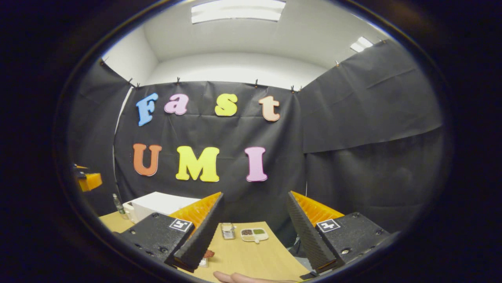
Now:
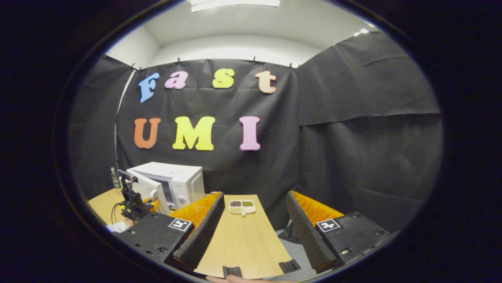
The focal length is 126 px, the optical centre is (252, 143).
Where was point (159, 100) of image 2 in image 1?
[159, 126]
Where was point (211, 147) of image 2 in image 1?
[216, 179]
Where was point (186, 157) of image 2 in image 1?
[191, 188]
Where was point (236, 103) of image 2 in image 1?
[240, 132]
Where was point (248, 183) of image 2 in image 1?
[255, 212]
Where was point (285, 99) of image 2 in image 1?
[289, 126]
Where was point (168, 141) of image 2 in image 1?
[170, 171]
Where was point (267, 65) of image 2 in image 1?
[269, 89]
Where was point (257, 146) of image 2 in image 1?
[264, 177]
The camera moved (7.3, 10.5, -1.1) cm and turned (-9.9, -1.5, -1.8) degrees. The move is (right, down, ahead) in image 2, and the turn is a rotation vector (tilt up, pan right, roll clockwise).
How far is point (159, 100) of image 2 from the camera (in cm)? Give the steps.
Same point in image 1: (159, 126)
Lens distortion: too large to triangulate
Estimated depth ≈ 87.9 cm
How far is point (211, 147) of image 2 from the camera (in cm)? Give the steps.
Same point in image 1: (216, 179)
Lens distortion: too large to triangulate
Estimated depth ≈ 100.7 cm
